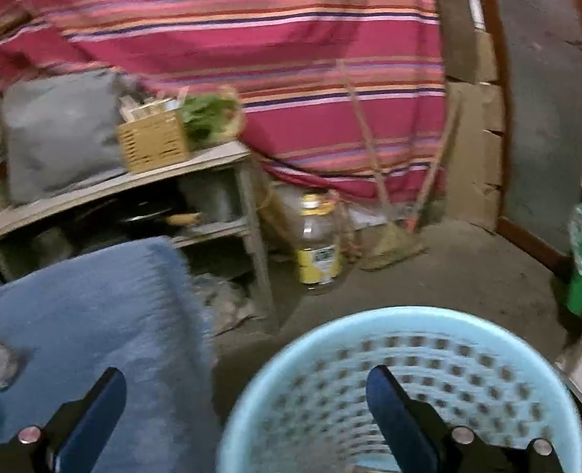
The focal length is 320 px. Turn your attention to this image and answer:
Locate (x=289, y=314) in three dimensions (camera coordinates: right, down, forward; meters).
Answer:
(-0.004, 0.251, 1.031)

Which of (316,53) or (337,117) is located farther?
(337,117)

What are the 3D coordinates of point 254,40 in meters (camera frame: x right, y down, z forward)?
(-0.099, -0.685, 0.971)

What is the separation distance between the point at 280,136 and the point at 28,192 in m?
0.892

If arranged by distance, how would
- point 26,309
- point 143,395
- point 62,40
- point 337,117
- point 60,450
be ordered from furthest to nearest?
point 337,117 → point 62,40 → point 26,309 → point 143,395 → point 60,450

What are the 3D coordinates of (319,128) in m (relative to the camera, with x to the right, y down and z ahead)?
(0.117, -0.412, 1.191)

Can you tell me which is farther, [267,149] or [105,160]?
[267,149]

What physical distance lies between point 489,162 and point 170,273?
1461 mm

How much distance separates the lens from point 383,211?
1305 mm

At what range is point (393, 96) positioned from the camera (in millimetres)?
1208

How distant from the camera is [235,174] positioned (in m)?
0.783

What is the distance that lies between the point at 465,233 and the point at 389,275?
556 mm

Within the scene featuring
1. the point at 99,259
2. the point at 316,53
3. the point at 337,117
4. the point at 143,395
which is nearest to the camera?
the point at 143,395

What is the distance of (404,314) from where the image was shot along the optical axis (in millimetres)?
254

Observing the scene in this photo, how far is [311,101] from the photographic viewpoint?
1.150 m

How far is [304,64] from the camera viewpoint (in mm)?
1085

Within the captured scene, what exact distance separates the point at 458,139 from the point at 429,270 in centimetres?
67.3

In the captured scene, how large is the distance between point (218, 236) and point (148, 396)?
2.061ft

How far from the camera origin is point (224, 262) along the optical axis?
103.6 cm

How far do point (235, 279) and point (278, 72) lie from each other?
754 mm

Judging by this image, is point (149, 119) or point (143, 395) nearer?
point (143, 395)

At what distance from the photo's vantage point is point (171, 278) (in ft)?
1.333

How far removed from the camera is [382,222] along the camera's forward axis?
4.512 ft
